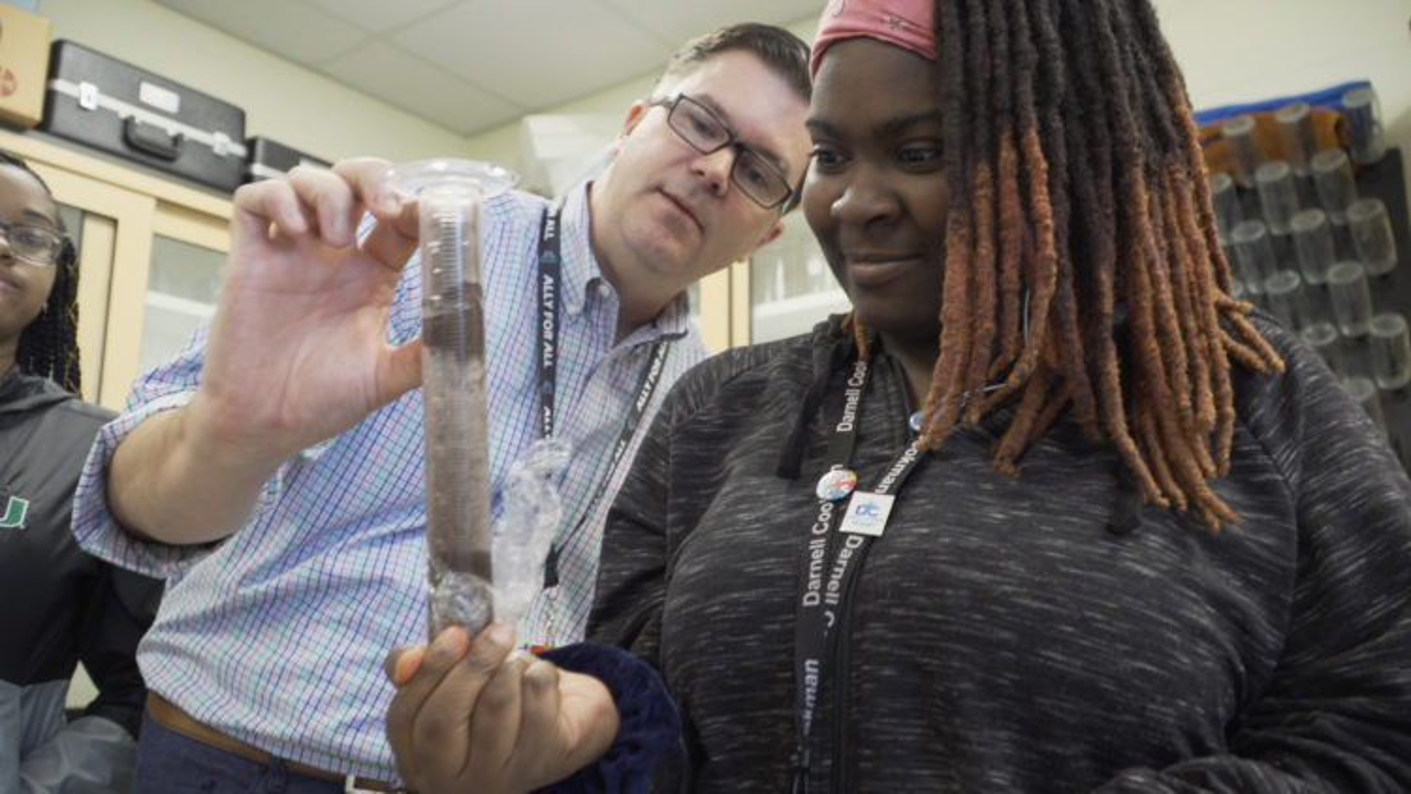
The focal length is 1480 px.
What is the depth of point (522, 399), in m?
1.230
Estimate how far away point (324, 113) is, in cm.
288.4
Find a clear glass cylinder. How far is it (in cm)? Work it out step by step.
Position in the image: (454, 386)
Edges: (446, 160), (473, 635)
Size in pixels = √((473 - 446)² + (635 - 160)²) = 476 px
True size ≈ 27.2 cm
Distance = focal length · true size / size in pixels = 1480 · 27.2 / 476 = 84.6 cm
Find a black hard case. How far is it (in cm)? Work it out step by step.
Position in the image: (143, 117)
Edges: (49, 78), (245, 158)
Size in pixels = √((245 - 49)² + (158 - 78)²) = 212 px
True size ≈ 32.6 cm
Distance = focal length · true size / size in pixels = 1480 · 32.6 / 212 = 227.6 cm
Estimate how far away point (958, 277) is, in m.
0.961
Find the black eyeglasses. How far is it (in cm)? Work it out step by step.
Position in the image: (721, 138)
Edges: (665, 98), (787, 200)
Size in pixels = √((787 - 665)² + (200 - 98)²) = 159 px
True size ≈ 14.3 cm
Distance = focal length · true size / size in pixels = 1480 · 14.3 / 159 = 133.1 cm
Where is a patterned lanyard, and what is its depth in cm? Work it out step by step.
Position in the image: (843, 550)
Edges: (794, 791), (866, 362)
Size in pixels = √((866 - 794)² + (791 - 362)²) = 435 px
True size ≈ 28.1 cm
Distance = focal length · true size / size in pixels = 1480 · 28.1 / 435 = 95.6 cm
